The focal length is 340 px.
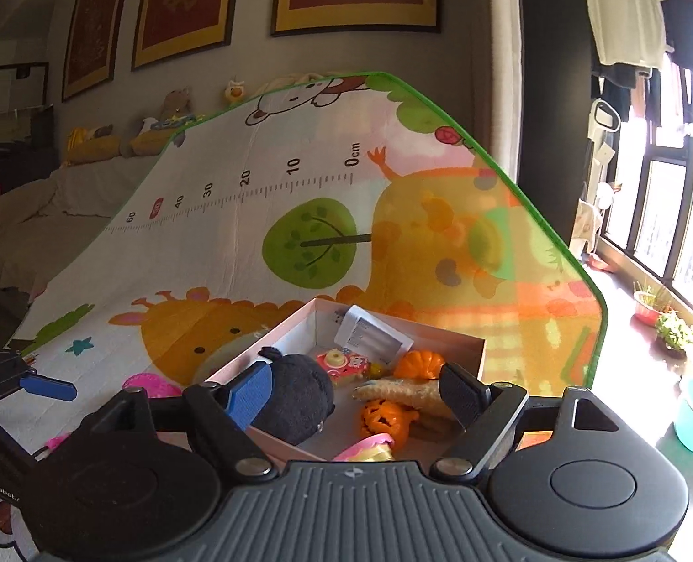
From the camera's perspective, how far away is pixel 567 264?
1.263ft

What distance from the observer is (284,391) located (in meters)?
0.245

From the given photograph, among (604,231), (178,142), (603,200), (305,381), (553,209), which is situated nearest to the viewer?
(305,381)

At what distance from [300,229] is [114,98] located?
1.819m

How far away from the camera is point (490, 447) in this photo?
60 mm

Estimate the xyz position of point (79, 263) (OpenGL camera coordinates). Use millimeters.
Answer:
(-666, 46, -657)

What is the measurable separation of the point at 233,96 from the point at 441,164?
1131 millimetres

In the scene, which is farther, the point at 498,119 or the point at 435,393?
the point at 498,119

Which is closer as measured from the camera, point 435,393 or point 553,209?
point 435,393

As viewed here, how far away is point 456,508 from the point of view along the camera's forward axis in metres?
0.042

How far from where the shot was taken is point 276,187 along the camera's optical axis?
1.779 ft

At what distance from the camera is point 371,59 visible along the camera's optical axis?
109.0 cm

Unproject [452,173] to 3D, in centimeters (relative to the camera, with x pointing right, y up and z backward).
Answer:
(15.2, 15.6, -46.0)

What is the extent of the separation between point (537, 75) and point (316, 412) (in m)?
0.951

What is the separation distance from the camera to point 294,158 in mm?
543

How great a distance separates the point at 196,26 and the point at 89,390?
1650mm

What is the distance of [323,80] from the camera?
62.3cm

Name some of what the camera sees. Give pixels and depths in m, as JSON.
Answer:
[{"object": "black plush", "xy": [298, 403], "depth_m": 0.244}, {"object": "cartoon play mat", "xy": [239, 262], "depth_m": 0.550}, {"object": "box", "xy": [463, 354], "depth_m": 0.320}]
